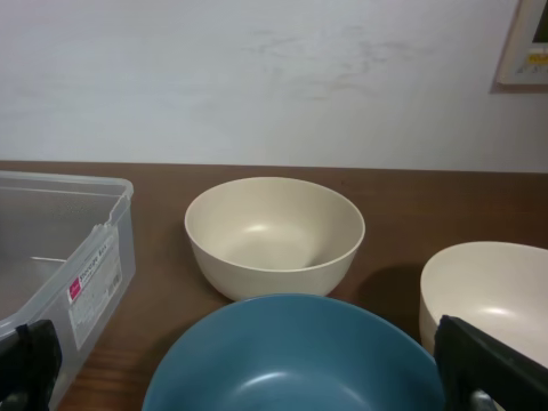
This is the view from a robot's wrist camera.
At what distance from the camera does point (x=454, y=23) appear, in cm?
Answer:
Point (x=454, y=23) sits 54.4cm from the camera.
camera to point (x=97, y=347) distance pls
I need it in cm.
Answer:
From the lens, point (x=97, y=347) is about 29.0cm away.
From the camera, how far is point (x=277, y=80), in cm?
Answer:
In this image, the depth of point (x=277, y=80) is roughly 57.1cm.
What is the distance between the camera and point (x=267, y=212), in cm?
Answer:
The image puts point (x=267, y=212) at a depth of 43.8cm.
